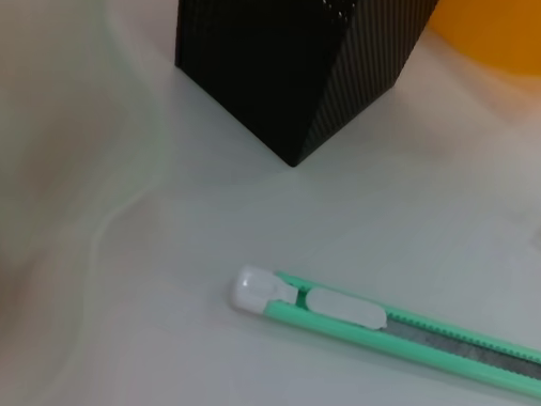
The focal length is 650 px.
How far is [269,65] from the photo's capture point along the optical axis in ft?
0.755

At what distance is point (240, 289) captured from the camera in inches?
8.58

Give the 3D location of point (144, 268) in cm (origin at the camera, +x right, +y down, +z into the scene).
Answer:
(-4.3, 2.3, 22.7)

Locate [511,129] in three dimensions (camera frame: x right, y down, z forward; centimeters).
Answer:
(10.8, -3.3, 29.1)

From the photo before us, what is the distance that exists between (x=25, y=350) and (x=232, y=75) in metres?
0.121

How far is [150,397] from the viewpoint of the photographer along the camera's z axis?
207 millimetres

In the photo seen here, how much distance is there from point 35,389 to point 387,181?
0.150 meters

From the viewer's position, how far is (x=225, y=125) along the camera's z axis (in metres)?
0.264

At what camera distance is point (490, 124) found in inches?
11.43

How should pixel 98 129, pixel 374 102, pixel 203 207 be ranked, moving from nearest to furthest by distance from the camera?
pixel 98 129, pixel 203 207, pixel 374 102

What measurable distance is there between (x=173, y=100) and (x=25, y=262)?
8.8cm

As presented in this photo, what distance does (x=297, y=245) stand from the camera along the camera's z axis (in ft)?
0.796

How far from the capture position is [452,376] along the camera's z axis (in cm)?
22.8

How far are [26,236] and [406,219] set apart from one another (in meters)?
0.140

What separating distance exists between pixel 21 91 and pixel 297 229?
11.1 centimetres

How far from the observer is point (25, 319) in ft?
0.688

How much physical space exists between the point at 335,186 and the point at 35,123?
0.373 ft

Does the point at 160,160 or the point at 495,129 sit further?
the point at 495,129

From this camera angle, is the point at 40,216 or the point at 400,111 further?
the point at 400,111

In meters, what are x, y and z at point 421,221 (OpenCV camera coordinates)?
(0.060, 0.007, 0.258)

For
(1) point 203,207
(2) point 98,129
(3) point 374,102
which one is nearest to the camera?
(2) point 98,129

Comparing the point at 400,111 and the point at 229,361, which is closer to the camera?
the point at 229,361

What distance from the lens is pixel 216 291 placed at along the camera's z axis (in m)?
0.228
